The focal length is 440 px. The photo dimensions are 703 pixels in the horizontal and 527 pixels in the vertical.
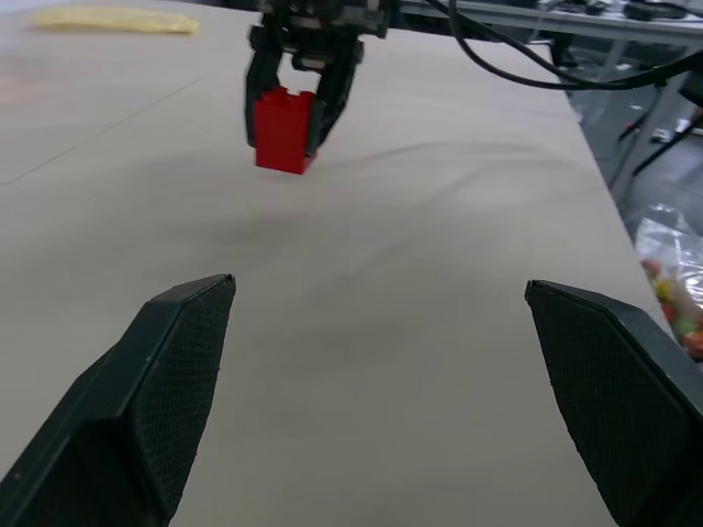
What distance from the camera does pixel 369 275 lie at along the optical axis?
8.95 inches

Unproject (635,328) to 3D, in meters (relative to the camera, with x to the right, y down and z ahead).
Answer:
(0.046, 0.010, 0.070)

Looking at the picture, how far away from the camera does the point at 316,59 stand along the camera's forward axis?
0.824ft

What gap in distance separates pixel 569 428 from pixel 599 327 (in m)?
0.022

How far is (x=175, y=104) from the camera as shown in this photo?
16.33 inches

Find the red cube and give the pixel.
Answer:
(283,131)

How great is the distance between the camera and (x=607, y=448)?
0.070 meters

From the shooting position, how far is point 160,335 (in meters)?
0.067

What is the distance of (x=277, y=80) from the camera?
0.841 ft

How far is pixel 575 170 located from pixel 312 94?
0.228 metres

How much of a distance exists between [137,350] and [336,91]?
0.223 m

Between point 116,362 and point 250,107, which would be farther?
point 250,107

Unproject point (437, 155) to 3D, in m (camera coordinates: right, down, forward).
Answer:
(0.071, -0.090, 0.354)

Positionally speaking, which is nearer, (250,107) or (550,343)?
(550,343)

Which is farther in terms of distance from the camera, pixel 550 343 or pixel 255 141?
pixel 255 141

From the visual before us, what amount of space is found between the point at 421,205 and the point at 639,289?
0.439 ft

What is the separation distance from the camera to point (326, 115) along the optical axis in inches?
10.09

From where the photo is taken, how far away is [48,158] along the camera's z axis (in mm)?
324
